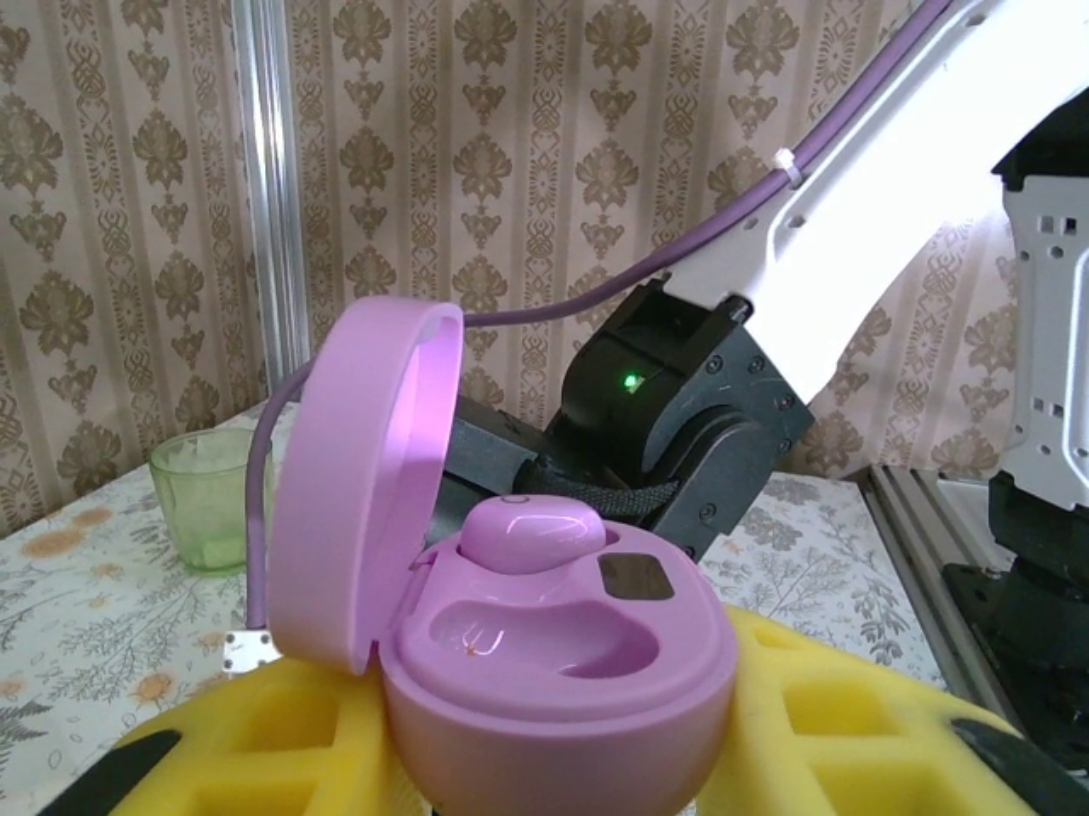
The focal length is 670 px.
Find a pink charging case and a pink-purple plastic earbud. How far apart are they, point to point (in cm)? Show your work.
Pink charging case: at (553, 646), depth ~ 7.5 cm
Pink-purple plastic earbud: at (513, 534), depth ~ 8.6 cm
Difference across the image ~ 1.2 cm
Depth difference = 8.6 - 7.5 = 1.1 cm
Straight-line distance = sqrt(difference across the image**2 + depth difference**2) = sqrt(1.2**2 + 1.1**2) = 1.6 cm
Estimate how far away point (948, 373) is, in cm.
70.0
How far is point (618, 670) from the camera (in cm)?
7.1
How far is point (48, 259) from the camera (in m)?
0.55
